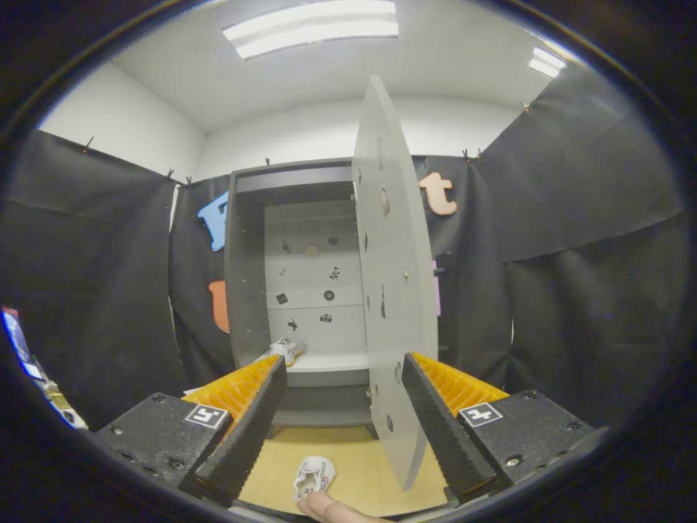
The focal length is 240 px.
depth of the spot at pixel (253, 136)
1566 millimeters.
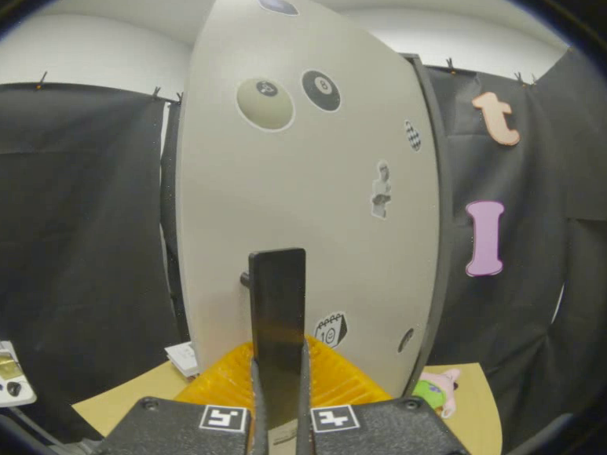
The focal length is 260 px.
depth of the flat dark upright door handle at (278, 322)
119 millimeters.
